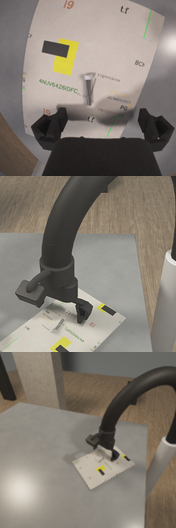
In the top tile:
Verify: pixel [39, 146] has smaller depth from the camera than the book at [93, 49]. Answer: No.
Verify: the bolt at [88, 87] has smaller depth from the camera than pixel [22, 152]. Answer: Yes.
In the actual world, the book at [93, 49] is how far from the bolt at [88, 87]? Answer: About 45 millimetres.
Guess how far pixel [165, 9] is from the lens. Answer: About 101 millimetres.
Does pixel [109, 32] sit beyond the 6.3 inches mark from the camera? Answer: No.
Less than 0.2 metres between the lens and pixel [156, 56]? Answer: Yes.
